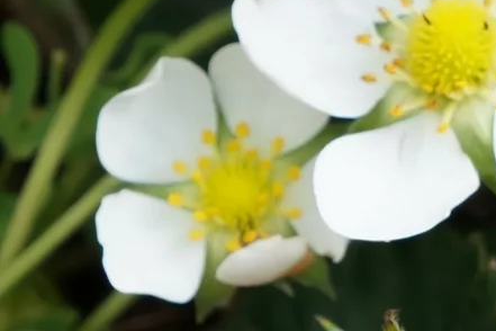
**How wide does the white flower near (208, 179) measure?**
2.0 cm

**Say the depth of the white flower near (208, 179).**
14.0 cm

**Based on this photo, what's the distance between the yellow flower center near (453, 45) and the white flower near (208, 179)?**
2.3 cm

